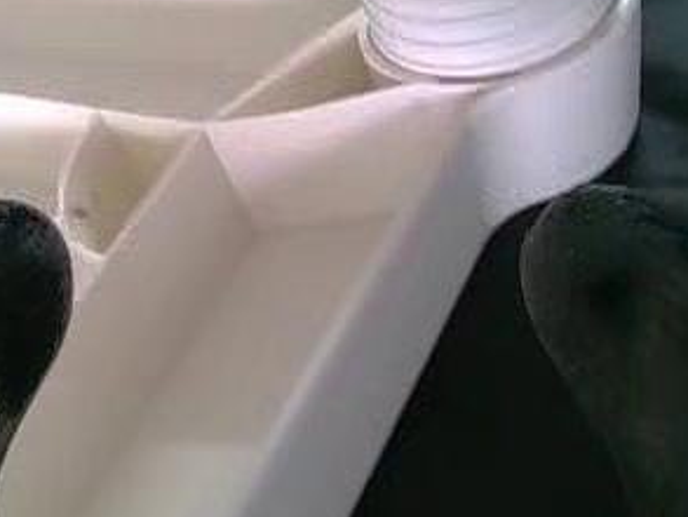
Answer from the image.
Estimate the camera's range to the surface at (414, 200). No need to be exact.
0.17 meters.
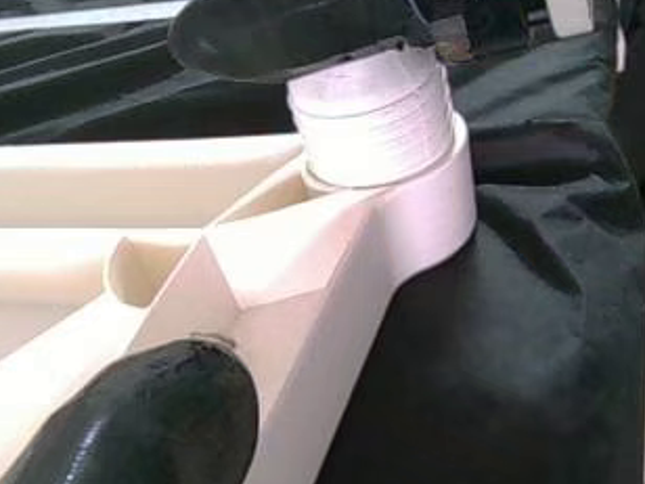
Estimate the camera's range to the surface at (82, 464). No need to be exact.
0.07 meters.
